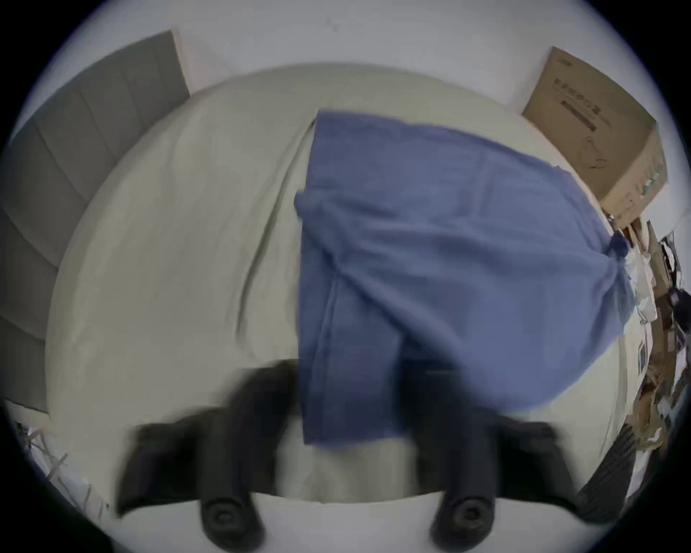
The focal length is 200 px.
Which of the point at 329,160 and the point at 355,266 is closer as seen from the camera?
the point at 355,266

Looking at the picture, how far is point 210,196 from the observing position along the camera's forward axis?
0.150 metres

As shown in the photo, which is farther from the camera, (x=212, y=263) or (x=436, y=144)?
(x=436, y=144)

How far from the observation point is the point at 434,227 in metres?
0.139

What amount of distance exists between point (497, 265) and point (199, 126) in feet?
1.503

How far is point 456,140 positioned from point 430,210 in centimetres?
16.9

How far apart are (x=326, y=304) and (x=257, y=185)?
120mm

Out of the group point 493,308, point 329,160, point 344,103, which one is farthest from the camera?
point 344,103

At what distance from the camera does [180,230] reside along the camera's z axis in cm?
13.5

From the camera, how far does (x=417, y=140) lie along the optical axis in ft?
0.650

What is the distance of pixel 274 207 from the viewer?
14.4cm

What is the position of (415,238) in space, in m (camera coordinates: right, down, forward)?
(0.048, -0.027, 0.135)

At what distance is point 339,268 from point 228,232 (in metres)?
0.088

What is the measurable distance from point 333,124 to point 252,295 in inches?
8.59

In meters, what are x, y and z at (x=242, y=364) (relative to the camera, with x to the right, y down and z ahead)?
(-0.058, 0.049, 0.100)

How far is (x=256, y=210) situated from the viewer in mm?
142

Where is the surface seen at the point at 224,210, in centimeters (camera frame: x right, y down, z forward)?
(-9.9, -5.5, 14.3)

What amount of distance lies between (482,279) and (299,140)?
21.8 centimetres

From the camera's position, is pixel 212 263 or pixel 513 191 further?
pixel 513 191

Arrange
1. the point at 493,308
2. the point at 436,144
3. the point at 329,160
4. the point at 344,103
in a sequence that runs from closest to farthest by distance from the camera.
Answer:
the point at 493,308 < the point at 329,160 < the point at 436,144 < the point at 344,103

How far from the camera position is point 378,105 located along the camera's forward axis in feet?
0.797

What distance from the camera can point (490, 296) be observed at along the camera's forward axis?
0.412 ft

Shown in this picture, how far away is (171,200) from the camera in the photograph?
0.492 feet
